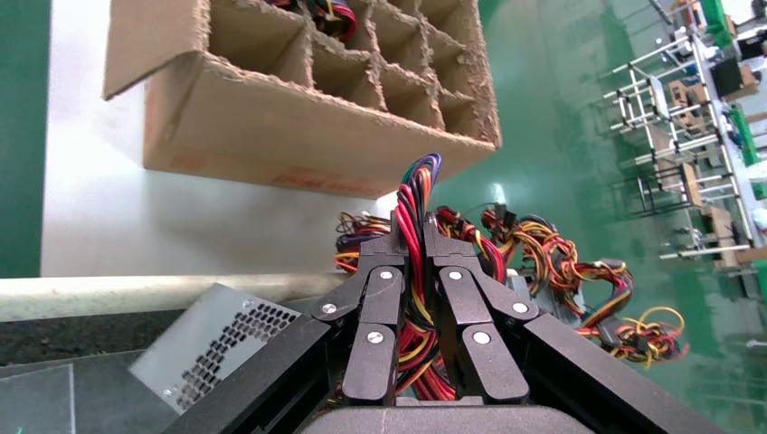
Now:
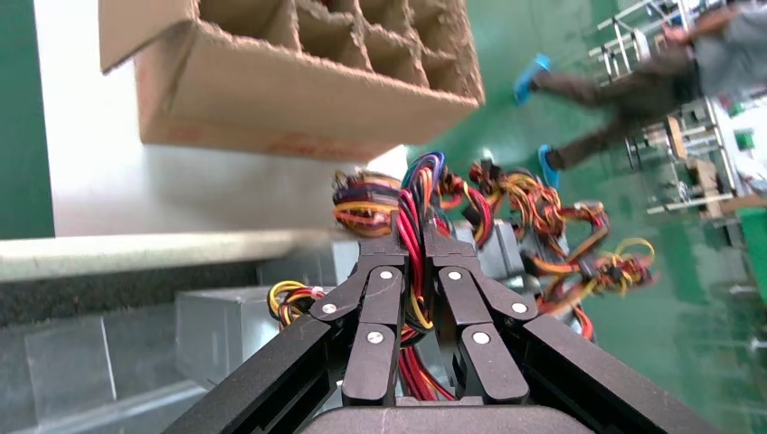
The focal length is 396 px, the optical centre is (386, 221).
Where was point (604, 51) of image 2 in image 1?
[619, 95]
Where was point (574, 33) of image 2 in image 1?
[590, 76]
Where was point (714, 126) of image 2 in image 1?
[730, 174]
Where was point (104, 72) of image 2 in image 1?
[106, 99]
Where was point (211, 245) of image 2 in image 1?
[199, 289]
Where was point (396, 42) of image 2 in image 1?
[413, 81]
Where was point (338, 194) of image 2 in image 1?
[342, 238]
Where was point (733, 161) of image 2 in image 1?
[750, 211]
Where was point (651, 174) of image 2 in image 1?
[664, 219]
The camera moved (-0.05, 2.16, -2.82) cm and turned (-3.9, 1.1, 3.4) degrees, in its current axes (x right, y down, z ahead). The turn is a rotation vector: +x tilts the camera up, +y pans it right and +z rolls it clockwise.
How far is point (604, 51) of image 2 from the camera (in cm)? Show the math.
In image 1: (619, 95)
Lens distortion: small
Without the rotation = (619, 95) rotated by (3.9, -1.1, -3.4) degrees = (606, 52)
Parallax in x = 606 - 604 = 2 px, too small to triangulate
Depth ≈ 365.2 cm
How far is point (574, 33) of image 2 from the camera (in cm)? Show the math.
In image 1: (590, 76)
Lens distortion: small
Without the rotation = (590, 76) rotated by (3.9, -1.1, -3.4) degrees = (576, 34)
Parallax in x = 576 - 574 = 2 px, too small to triangulate
Depth ≈ 368.2 cm
